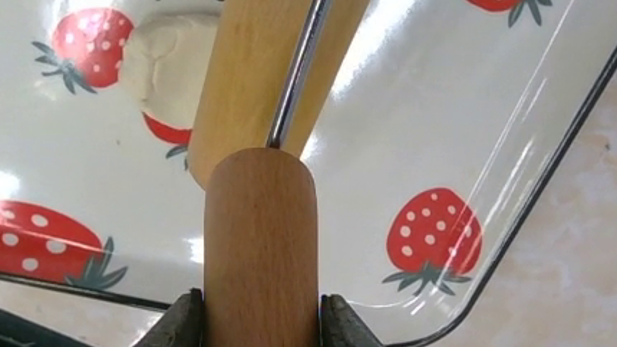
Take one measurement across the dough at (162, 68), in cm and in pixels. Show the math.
Actual size ≈ 4.6 cm
Endpoints: (150, 117), (177, 14)
Apparent size = √((177 − 150)² + (117 − 14)²) = 106 px
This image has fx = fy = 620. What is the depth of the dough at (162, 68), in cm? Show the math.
Depth = focal length × actual size / apparent size = 620 × 4.6 / 106 = 26.9 cm
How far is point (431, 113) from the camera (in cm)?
27.3
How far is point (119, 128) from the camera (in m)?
0.27
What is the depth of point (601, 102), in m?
0.27
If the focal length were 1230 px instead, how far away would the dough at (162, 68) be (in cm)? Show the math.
Depth = focal length × actual size / apparent size = 1230 × 4.6 / 106 = 53.4 cm
